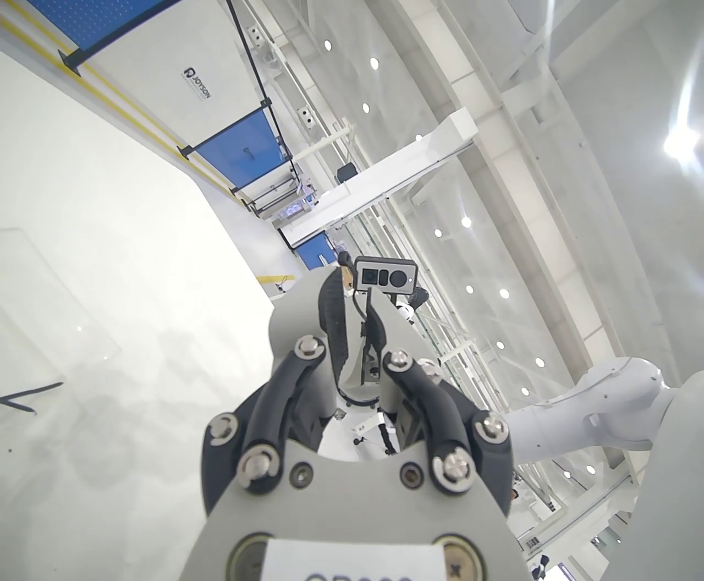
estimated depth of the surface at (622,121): 218 cm
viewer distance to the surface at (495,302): 537 cm
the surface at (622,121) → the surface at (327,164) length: 480 cm
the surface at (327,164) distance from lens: 564 cm
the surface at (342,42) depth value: 447 cm
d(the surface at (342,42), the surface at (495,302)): 568 cm
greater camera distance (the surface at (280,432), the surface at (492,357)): The surface at (492,357)
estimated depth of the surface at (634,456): 340 cm
